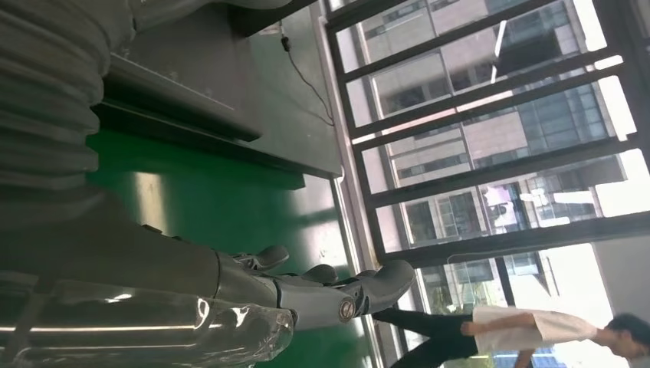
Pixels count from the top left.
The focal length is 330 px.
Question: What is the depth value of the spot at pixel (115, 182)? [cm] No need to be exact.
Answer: 34 centimeters

